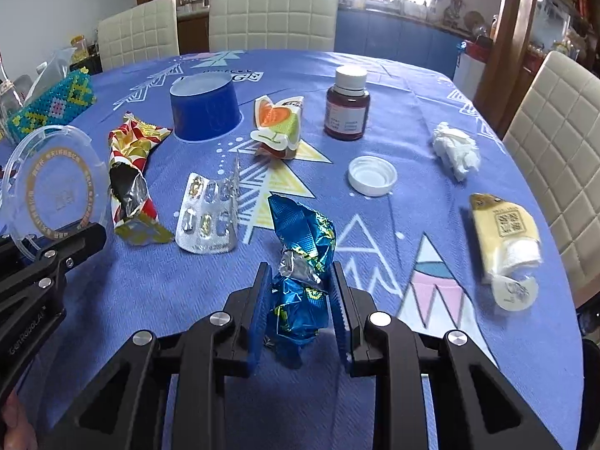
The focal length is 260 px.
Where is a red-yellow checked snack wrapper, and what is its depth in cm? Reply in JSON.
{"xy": [131, 176], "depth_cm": 14.8}
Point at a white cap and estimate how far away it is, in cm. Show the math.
Pixel: (372, 175)
Opposite edges: (348, 166), (393, 185)
Apparent span = √((393 − 348)² + (185 − 166)²) = 49 px
Physical span ≈ 4.0 cm
Depth = focal length × physical span / apparent span = 260 × 4.0 / 49 = 21.2 cm
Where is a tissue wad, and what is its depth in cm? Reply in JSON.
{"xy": [457, 149], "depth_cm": 19.9}
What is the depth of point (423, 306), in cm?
13.9
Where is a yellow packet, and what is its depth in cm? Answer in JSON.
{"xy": [505, 235], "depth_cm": 14.1}
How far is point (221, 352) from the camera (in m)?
0.065
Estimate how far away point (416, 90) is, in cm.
36.9
